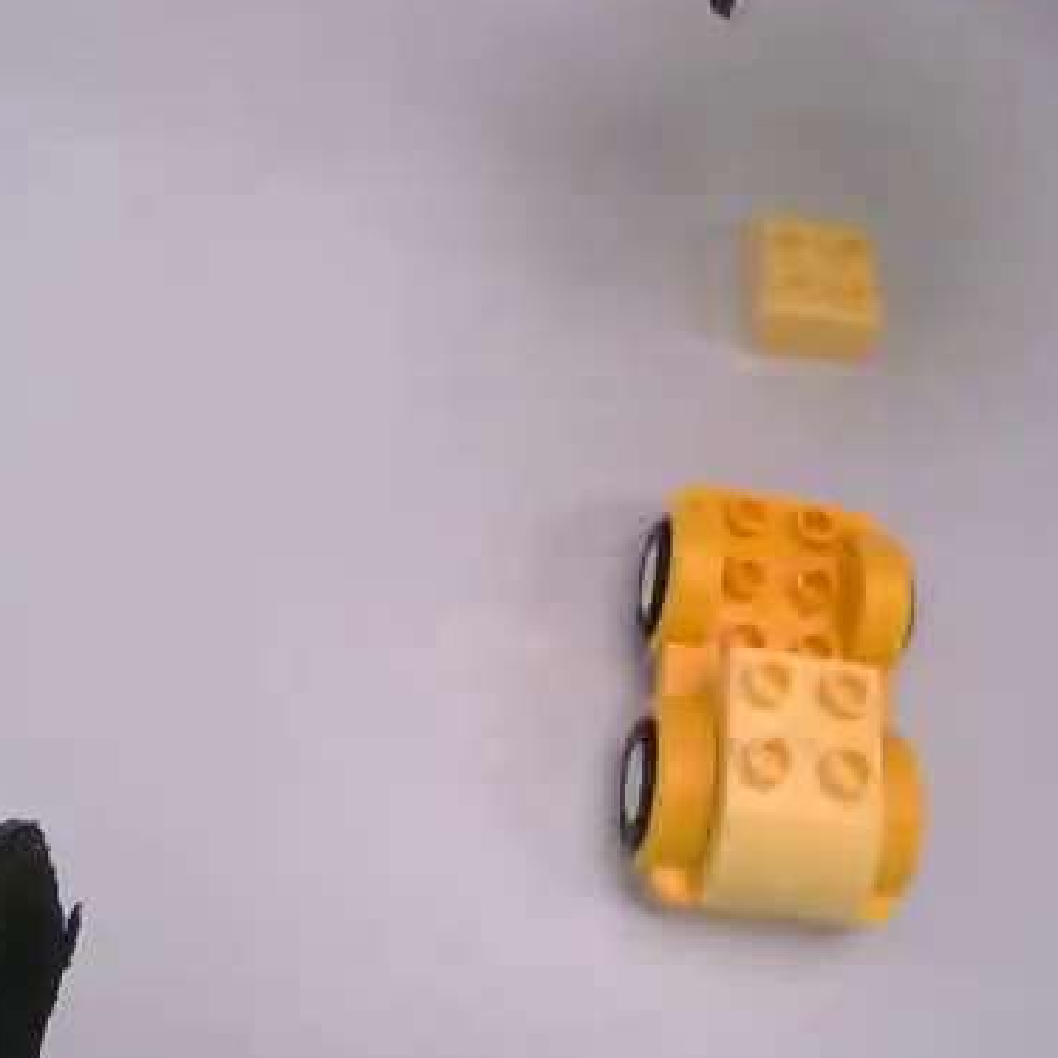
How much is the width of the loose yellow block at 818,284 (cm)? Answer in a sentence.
The span of the loose yellow block at 818,284 from edge to edge is 3.7 cm.
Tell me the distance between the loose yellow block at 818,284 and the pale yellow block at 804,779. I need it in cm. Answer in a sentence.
As the crow flies, the loose yellow block at 818,284 to the pale yellow block at 804,779 is 14.8 cm.
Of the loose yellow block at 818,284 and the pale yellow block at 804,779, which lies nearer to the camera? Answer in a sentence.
Between the pale yellow block at 804,779 and the loose yellow block at 818,284, the nearer to the camera turns out to be the pale yellow block.
